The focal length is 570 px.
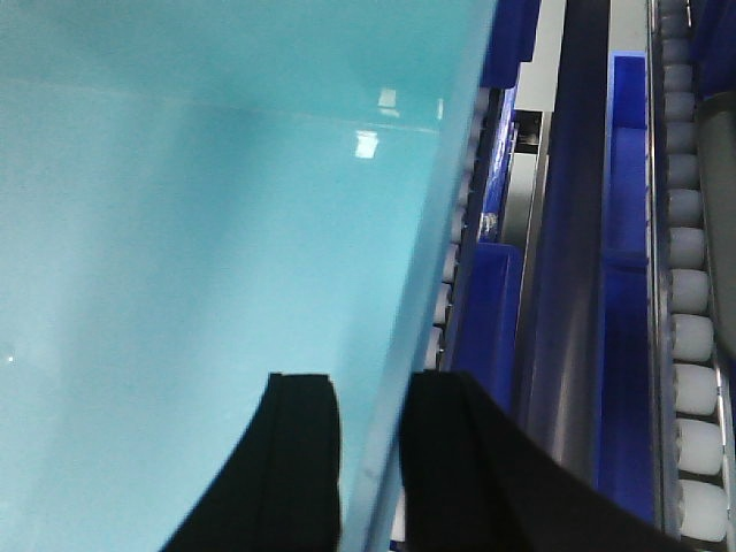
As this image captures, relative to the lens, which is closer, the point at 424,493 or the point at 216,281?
the point at 424,493

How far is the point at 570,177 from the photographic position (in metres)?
0.424

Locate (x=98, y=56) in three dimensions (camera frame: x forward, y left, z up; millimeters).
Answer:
(226, 106, 79)

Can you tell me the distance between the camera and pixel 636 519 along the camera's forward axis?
0.225 ft

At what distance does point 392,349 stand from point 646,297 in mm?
331

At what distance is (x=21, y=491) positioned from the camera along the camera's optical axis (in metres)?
0.201

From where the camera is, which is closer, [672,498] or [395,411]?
[395,411]

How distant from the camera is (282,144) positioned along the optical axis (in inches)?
9.09

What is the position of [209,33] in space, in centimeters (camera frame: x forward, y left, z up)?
(25.1, 6.9, 9.8)

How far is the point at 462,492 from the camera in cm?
8.2

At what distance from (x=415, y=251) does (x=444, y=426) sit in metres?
0.044

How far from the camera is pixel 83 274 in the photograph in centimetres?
21.2

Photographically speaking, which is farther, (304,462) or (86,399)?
(86,399)

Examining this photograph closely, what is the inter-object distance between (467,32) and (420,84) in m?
0.120

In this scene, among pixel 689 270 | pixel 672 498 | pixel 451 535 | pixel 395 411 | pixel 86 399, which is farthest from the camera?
pixel 689 270

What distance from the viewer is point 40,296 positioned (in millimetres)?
213

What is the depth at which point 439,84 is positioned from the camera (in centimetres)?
26.3

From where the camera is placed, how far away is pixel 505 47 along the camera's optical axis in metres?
0.465

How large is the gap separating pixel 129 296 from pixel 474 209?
11.58 inches

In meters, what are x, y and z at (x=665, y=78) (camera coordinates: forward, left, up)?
(0.516, -0.268, 0.161)

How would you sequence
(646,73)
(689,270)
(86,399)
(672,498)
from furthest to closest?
(646,73)
(689,270)
(672,498)
(86,399)

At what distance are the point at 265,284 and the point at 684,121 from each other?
17.06 inches

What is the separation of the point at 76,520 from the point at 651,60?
0.569 metres
